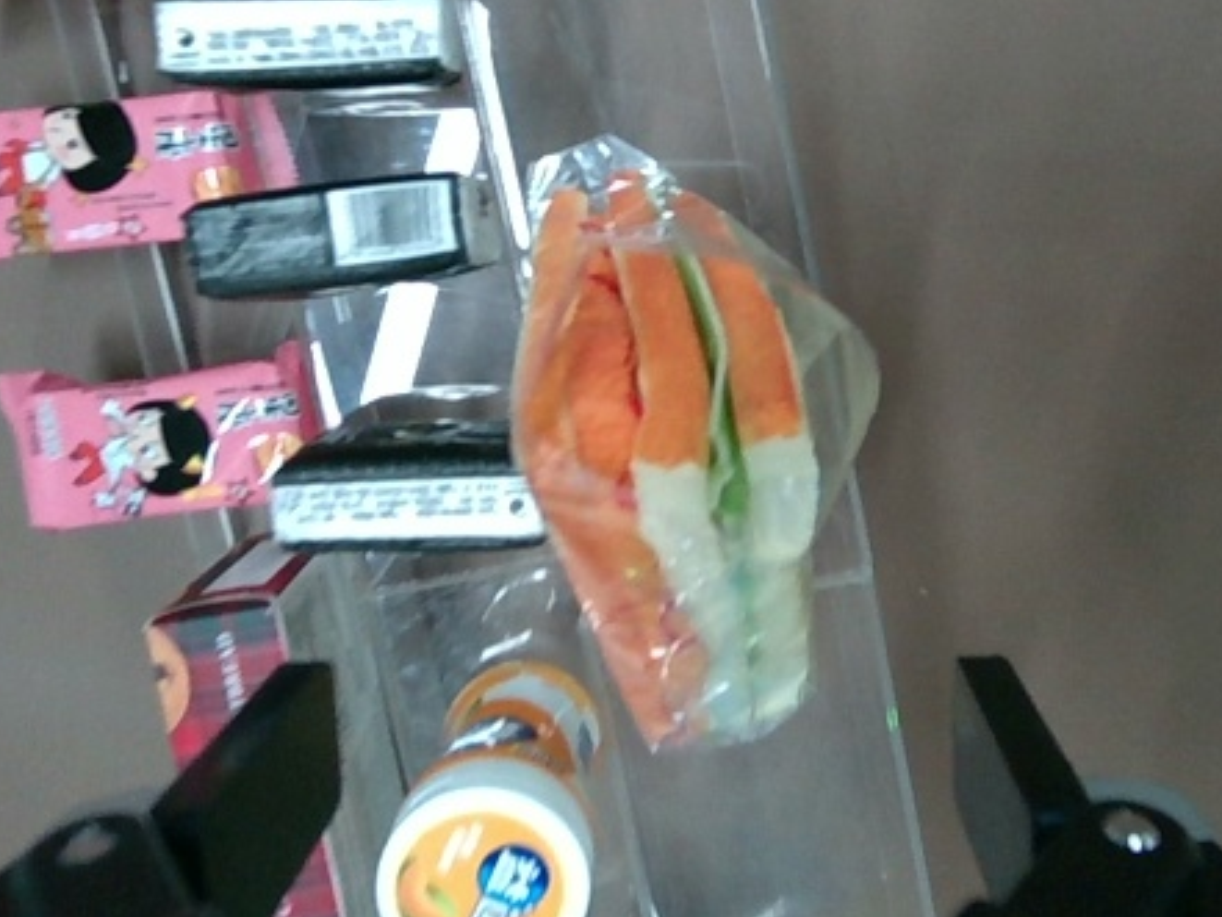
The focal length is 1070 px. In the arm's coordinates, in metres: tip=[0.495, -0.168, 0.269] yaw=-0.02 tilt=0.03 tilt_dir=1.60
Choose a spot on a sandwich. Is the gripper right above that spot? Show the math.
Sandwich: pixel (669, 483)
Where the gripper would land: (671, 564)
Error right in the picture ≈ 0.002 m
Error up in the picture ≈ 0.021 m
Picture right, in the arm's axes = (cos(yaw), sin(yaw)) = (cos(-0.02), sin(-0.02)) = (1.000, -0.020)
Picture up, in the arm's axes = (-sin(yaw), cos(yaw)) = (0.020, 1.000)
Move = error right × picture right + error up × picture up = 0.002 × (1.000, -0.020) + 0.021 × (0.020, 1.000) = (0.002, 0.021) m
Target = tip + move = (0.495, -0.168) + (0.002, 0.021) = (0.497, -0.147) m
Length of the move = √(0.002² + 0.021²) = 0.021 m
Lined up (within 0.02 m)? 0.021 ≥ 0.02, so no
